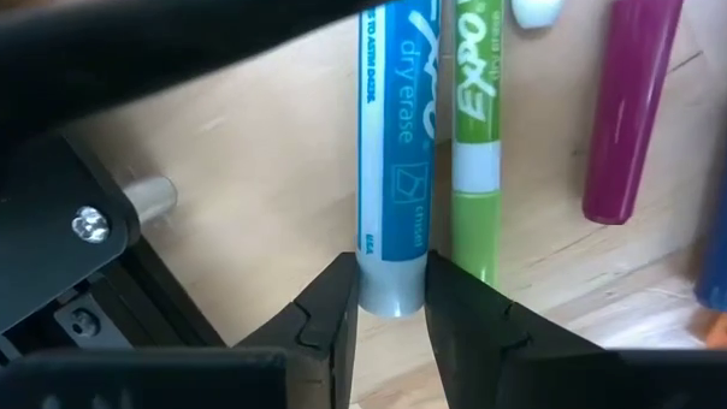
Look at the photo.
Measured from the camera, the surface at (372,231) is 89 mm away.
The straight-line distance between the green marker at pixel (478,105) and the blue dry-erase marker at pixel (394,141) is 20 mm.
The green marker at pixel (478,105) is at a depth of 84 mm.
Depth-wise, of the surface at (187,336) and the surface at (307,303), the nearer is the surface at (307,303).
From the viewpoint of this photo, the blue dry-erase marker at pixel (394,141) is 83 mm away.
